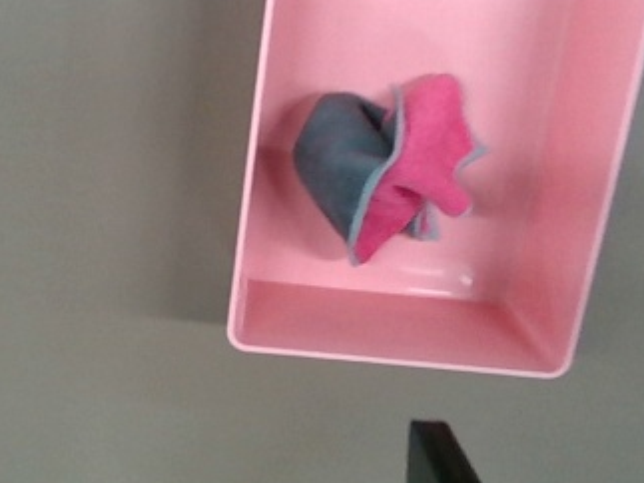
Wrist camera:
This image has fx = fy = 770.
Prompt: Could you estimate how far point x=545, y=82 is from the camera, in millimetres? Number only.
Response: 593

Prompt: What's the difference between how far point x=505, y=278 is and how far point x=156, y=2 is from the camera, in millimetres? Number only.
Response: 108

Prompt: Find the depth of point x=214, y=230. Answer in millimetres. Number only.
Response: 605

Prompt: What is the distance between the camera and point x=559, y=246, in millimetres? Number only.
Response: 579

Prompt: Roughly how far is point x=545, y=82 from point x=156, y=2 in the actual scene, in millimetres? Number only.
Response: 298

